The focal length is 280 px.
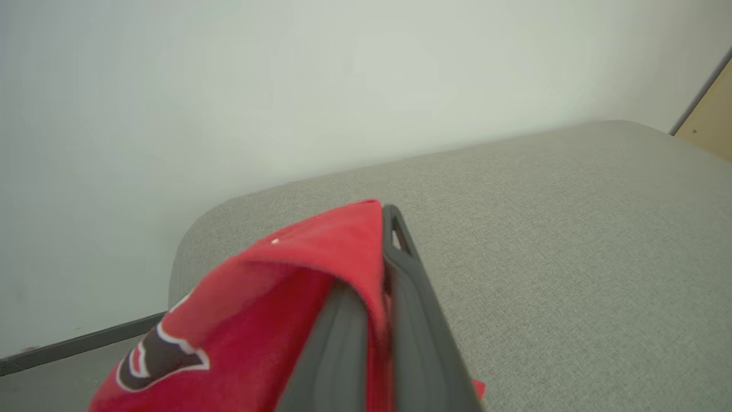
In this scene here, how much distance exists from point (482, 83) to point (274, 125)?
0.319 meters

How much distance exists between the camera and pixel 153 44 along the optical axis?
0.892 feet

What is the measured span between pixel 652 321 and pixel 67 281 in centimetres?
80.4

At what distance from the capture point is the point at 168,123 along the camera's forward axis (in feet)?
1.089

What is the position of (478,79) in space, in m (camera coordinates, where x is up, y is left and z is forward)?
(0.186, -0.171, 0.428)

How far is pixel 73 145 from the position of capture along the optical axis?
31.3cm

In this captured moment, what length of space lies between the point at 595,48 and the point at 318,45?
1.518ft

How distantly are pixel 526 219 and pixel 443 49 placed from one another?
245mm

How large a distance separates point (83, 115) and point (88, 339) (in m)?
0.417

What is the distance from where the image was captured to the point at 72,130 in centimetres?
30.1

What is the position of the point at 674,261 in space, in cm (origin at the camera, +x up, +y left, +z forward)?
(-6.9, -35.3, 30.6)

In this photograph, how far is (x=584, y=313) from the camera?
0.827ft

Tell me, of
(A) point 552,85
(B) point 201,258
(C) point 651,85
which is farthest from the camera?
(C) point 651,85

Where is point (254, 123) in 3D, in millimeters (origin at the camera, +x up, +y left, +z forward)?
(101, 145, 366)

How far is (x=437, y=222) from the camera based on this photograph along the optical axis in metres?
0.330

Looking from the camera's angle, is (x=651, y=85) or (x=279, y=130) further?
(x=651, y=85)

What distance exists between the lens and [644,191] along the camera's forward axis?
40.3 cm

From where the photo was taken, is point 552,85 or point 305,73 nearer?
point 305,73

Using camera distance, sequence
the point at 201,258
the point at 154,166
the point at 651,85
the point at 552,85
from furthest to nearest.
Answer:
the point at 651,85 → the point at 552,85 → the point at 154,166 → the point at 201,258

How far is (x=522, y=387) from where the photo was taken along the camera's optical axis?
20.5 centimetres

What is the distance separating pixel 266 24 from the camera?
11.48 inches

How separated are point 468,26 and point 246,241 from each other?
38.2 centimetres

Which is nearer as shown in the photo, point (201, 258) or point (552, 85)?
point (201, 258)
